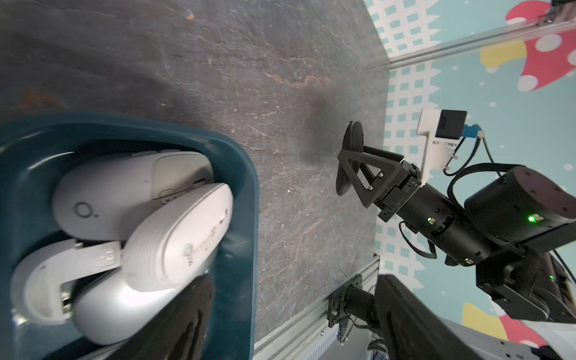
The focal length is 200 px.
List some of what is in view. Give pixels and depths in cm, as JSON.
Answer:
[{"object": "storage box", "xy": [246, 192], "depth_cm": 20.0}, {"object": "white mouse", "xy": [125, 192], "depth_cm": 14.0}]

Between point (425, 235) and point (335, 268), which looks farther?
point (335, 268)

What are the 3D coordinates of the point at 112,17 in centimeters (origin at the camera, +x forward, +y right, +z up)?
(15.8, -14.0, 11.5)

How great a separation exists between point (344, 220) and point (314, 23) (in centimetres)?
40.7

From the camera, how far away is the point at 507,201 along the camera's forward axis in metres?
0.20

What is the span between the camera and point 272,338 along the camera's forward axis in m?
0.33

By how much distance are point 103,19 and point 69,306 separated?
7.78 inches

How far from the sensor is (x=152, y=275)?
5.22 inches

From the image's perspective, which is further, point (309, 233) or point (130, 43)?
point (309, 233)

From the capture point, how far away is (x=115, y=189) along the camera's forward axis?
13.8 cm

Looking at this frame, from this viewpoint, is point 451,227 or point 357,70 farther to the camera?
point 357,70

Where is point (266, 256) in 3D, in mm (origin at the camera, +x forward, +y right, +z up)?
(304, -36, -116)

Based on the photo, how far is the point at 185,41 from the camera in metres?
0.20

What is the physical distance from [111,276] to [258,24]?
29.7 centimetres

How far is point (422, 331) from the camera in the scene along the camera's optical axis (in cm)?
6.4

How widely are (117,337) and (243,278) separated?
0.10 meters

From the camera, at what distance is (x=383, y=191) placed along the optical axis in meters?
0.26

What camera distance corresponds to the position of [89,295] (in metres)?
0.14
